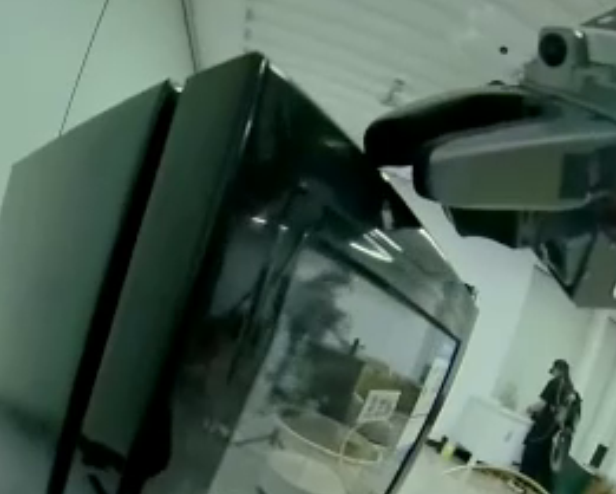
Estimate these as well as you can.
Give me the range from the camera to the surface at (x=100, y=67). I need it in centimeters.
121.3
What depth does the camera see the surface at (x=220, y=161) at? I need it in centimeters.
10.8
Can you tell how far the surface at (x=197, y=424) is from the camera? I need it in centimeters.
9.9
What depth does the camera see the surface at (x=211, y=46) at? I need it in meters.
2.572
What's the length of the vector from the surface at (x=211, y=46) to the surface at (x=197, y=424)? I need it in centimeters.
298.8
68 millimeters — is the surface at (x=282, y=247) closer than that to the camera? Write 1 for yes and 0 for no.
0
